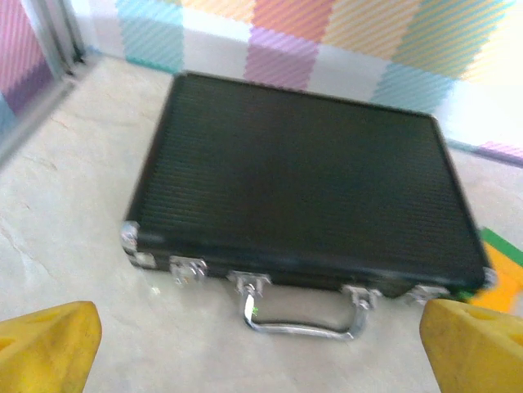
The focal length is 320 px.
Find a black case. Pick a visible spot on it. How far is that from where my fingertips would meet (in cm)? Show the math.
Where the fingertips would meet: pixel (259, 319), depth ≈ 9.3 cm
Black case: pixel (302, 188), depth ≈ 27.0 cm
Forward = object depth - fingertip depth = 27.0 - 9.3 = 17.7 cm
Right of the fingertips ≈ 3.8 cm
Down from the fingertips ≈ -4.3 cm
Distance = √(forward² + right² + down²) = √(17.7² + 3.8² + (-4.3)²) = 18.6 cm
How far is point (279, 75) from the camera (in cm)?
42.8
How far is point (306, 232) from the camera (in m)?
0.247
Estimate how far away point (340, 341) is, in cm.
26.9
